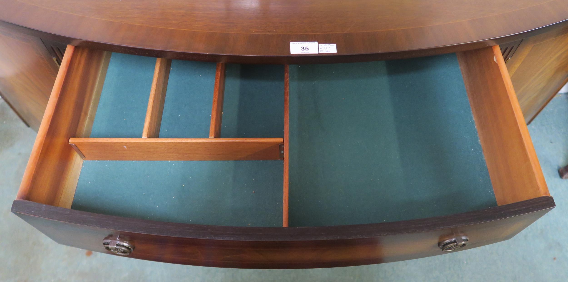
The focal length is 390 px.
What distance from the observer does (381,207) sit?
1.04 m

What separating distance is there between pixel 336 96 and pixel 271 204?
405 millimetres

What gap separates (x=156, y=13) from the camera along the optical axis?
98cm

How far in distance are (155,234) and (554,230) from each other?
4.51 ft

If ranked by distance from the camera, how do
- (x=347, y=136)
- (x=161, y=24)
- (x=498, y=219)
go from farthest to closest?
1. (x=347, y=136)
2. (x=161, y=24)
3. (x=498, y=219)

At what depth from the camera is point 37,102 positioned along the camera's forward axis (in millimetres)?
1358

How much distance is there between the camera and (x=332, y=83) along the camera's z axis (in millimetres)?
1244

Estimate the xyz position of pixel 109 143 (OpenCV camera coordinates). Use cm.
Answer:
(-47, 1, 105)

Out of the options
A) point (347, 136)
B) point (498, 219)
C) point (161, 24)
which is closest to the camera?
point (498, 219)

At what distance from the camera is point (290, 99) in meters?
1.22

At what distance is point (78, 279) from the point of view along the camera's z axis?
4.31 feet

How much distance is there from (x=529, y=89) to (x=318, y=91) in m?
0.74

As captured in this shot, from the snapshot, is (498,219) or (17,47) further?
(17,47)

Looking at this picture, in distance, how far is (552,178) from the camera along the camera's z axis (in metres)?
1.48

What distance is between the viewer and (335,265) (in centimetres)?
97

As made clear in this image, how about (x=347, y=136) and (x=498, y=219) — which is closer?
(x=498, y=219)

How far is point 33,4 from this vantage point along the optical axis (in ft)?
3.18

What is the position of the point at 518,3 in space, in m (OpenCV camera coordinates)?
(0.60, -0.36, 1.00)

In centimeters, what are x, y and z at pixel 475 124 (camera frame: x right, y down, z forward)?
(57, -5, 116)

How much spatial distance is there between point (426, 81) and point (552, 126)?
0.75 m

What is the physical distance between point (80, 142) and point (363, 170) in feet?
2.59

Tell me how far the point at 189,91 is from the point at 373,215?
0.67 m

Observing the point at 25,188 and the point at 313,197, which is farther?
the point at 313,197
